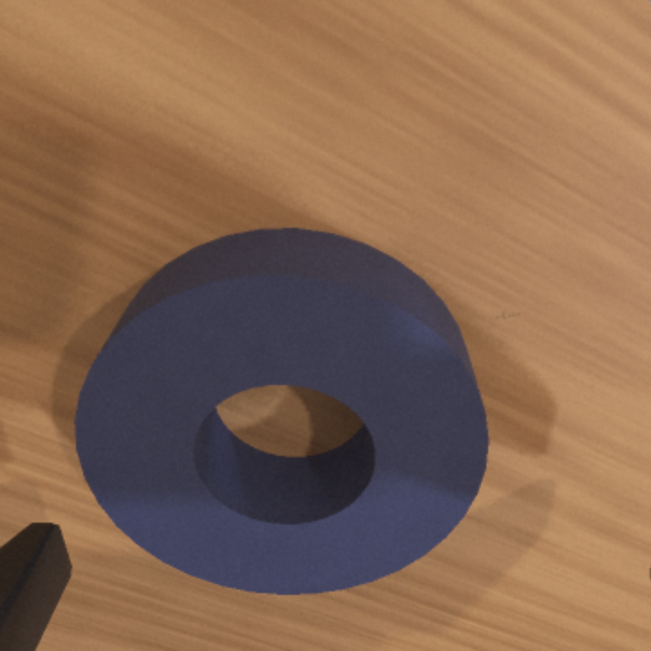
> sideways and vertical correction to aim the gripper at the surface at column 501, row 73? Round it.
right 1 in and up 3 in
> What's the approach-axis offset to the surface at column 501, row 73 from the fingertips? Round it.
1 in
> Is the arm lined up on the surface at column 212, row 597, give or take 1.2 in? Reply YES or NO.
NO
